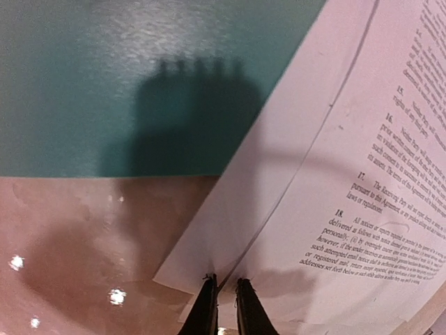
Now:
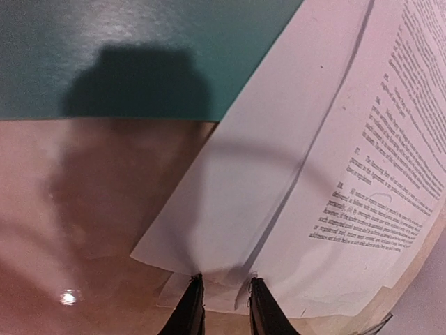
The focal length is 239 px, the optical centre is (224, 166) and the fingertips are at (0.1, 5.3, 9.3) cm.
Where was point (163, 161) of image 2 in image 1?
[179, 208]
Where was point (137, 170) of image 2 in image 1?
[158, 216]
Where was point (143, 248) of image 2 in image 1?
[163, 273]
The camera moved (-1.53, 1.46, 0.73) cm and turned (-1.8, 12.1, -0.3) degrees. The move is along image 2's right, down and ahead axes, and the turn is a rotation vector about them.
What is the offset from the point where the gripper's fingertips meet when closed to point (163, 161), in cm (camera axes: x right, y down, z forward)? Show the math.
In image 1: (179, 208)
Lens distortion: small
Corrected for the turn = (179, 208) rotated by (1.8, -12.1, 0.3) degrees = (124, 202)
Disparity in y = 202 - 161 = 41 px
Pixels from centre = 202 - 166 = 36 px
Depth = (focal length · move down - pixels from centre · move ahead) / disparity = (239 · 1.46 - 36 · 0.73) / 41 = (348.94 - 26.28) / 41 = 322.66 / 41 = 7.9 cm
Right of the camera = (x - centre x) · depth / focal length = (163 - 224) · 7.9 / 239 = -2.0 cm
Down from the camera = (y - centre y) · depth / focal length = (161 - 166) · 7.9 / 239 = -0.2 cm
From the fingertips = (right, down, depth) - fingertips = (-2.0, -0.2, 7.9) - (0.1, 5.3, 9.3) = (-2.1, -5.5, -1.4) cm
Between the fingers? no
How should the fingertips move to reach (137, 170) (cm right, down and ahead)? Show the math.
In image 1: (158, 216)
Lens distortion: small
Corrected for the turn = (158, 216) rotated by (1.8, -12.1, 0.3) degrees = (100, 212)
Disparity in y = 212 - 170 = 42 px
Pixels from centre = 212 - 166 = 46 px
Depth = (focal length · move down - pixels from centre · move ahead) / disparity = (239 · 1.46 - 46 · 0.73) / 42 = (348.94 - 33.58) / 42 = 315.36 / 42 = 7.5 cm
Right of the camera ≈ -2.9 cm
Down from the camera ≈ 0.1 cm
From the fingertips = (right, down, depth) - fingertips = (-2.9, 0.1, 7.5) - (0.1, 5.3, 9.3) = (-3.0, -5.2, -1.8) cm
Between the fingers? no
